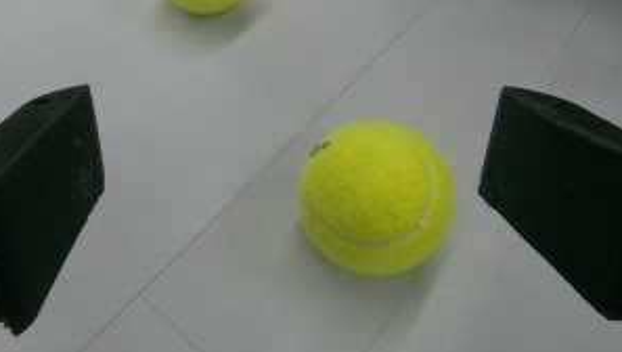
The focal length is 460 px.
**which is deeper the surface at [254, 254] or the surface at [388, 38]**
the surface at [388, 38]

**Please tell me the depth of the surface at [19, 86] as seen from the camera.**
roughly 25.1 centimetres

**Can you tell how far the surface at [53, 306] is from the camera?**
roughly 19.0 centimetres

